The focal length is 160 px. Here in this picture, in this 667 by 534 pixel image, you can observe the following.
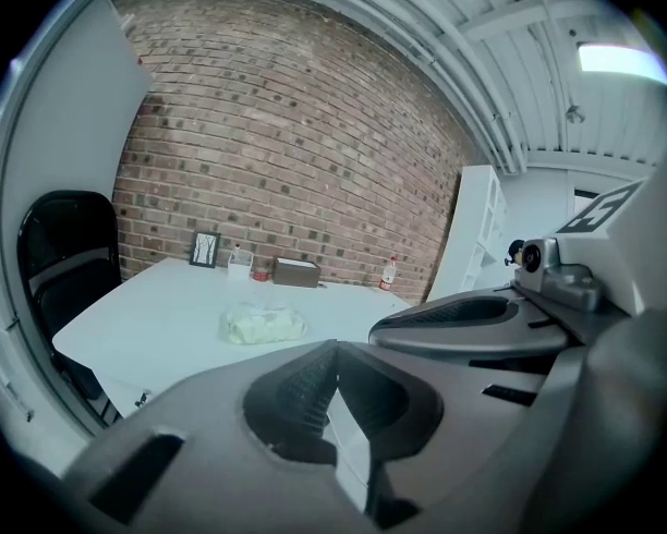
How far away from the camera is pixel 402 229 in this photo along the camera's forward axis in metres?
1.04

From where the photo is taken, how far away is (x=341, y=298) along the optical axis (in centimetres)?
72.5

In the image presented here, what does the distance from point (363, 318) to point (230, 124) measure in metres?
0.97

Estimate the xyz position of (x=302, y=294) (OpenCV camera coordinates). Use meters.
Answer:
(-0.125, 0.112, 0.652)

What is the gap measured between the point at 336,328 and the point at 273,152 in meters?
0.75

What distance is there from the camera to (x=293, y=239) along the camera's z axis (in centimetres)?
77.3

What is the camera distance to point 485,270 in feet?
4.21

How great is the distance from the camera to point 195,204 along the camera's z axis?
1.795ft

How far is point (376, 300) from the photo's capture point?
81.2cm

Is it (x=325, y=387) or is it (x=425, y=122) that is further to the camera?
(x=425, y=122)

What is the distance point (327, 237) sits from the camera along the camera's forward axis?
0.84 metres

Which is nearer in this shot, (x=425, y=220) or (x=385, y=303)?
(x=385, y=303)

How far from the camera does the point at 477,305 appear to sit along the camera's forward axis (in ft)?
0.30

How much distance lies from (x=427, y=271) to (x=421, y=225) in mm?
437

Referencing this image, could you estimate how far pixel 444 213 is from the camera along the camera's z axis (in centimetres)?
118.5

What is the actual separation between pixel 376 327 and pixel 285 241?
72.5 centimetres

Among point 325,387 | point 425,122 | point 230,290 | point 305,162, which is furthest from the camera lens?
point 425,122

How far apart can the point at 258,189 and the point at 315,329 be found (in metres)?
0.61

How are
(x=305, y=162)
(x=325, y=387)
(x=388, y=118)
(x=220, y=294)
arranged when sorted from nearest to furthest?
(x=325, y=387), (x=220, y=294), (x=305, y=162), (x=388, y=118)

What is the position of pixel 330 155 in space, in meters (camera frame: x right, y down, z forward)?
(-0.015, -0.549, 0.710)

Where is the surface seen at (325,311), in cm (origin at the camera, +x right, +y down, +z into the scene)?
(-2.9, 15.7, 57.4)

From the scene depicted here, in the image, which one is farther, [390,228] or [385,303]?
[390,228]

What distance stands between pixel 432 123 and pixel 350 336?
1.54m
